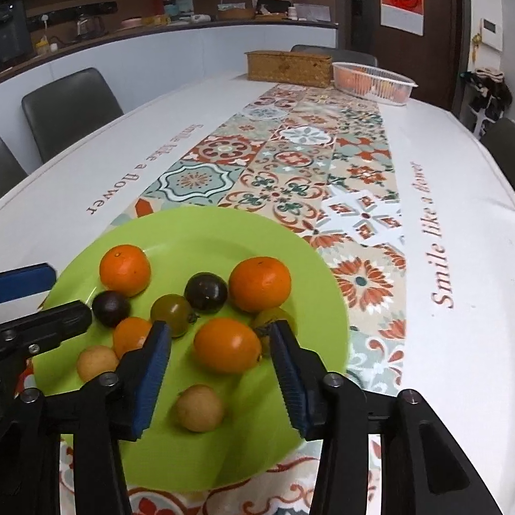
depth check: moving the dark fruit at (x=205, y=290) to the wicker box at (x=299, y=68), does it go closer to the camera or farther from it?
Farther.
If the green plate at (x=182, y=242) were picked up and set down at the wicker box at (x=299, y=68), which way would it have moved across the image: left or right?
Right.
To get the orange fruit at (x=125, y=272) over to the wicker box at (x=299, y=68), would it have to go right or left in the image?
Right.
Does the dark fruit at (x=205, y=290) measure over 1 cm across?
Yep.
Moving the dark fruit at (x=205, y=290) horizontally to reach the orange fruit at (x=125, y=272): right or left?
Left.
